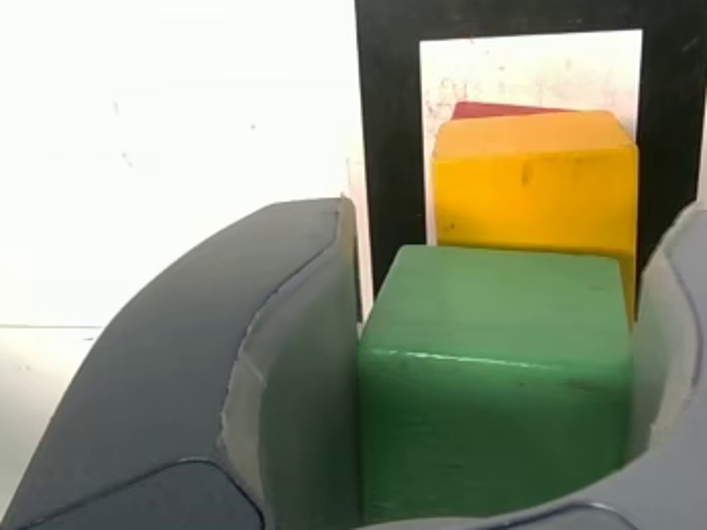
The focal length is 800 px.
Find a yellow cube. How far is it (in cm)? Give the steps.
Position in the image: (545, 182)
Endpoints: (434, 215), (636, 215)
Span in the image = 636 − 434 = 202 px
True span ≈ 4.0 cm
Depth = focal length × true span ÷ span in the image = 800 × 4.0 ÷ 202 = 15.8 cm
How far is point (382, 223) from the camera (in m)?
0.250
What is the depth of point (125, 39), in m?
0.242
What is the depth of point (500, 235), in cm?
16.3
